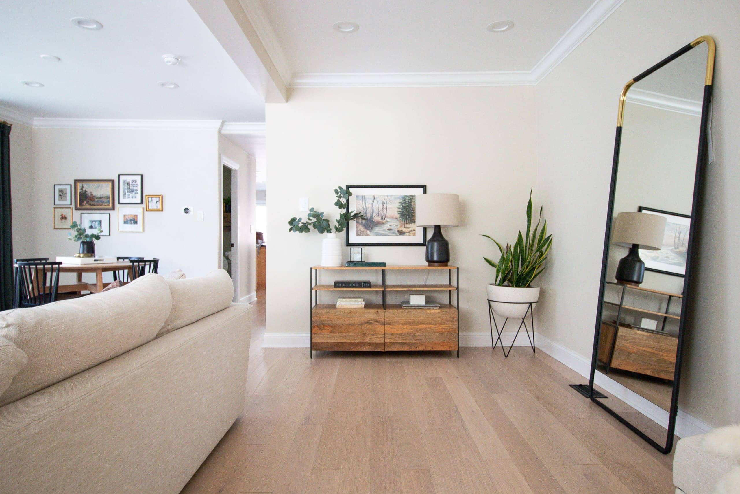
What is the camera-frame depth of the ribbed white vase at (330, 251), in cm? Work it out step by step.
Opposite edges: (331, 232), (331, 266)
Physical size parallel to the image plane ≈ 29.9 cm
Size in pixels = 266 - 232 = 34 px
Focal length ≈ 380 px
Distance = focal length * physical size / size in pixels = 380 * 29.9 / 34 = 334.2 cm
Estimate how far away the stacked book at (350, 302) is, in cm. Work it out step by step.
Opposite edges: (336, 303), (364, 302)
Physical size parallel to the image plane ≈ 24.6 cm
Size in pixels = sqrt((364 - 336)^2 + (303 - 302)^2) = 28 px
Distance = focal length * physical size / size in pixels = 380 * 24.6 / 28 = 333.9 cm
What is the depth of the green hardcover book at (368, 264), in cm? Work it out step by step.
Opposite edges: (345, 263), (386, 265)
Physical size parallel to the image plane ≈ 36.5 cm
Size in pixels = sqrt((386 - 345)^2 + (265 - 263)^2) = 41 px
Distance = focal length * physical size / size in pixels = 380 * 36.5 / 41 = 338.3 cm
